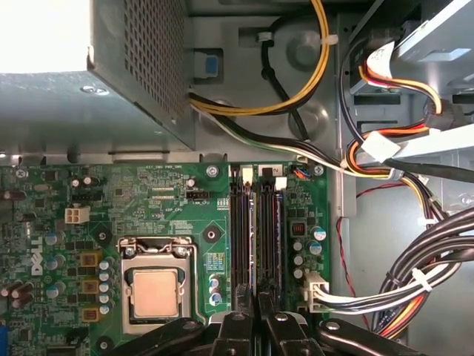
Input: Taking depth into account, what's the distance between the CPU seen at (x=155, y=293) and the motherboard seen at (x=44, y=193)? Answer in centimeters. Number only.
Output: 10.3
Input: Is the CPU's width bigger than 2cm?
Output: Yes
Input: How far back from the lens is the motherboard? Answer in centimeters. Number only.
Output: 20.1
Input: Need depth of the CPU from the camera. Answer in centimeters. Number only.
Output: 19.4
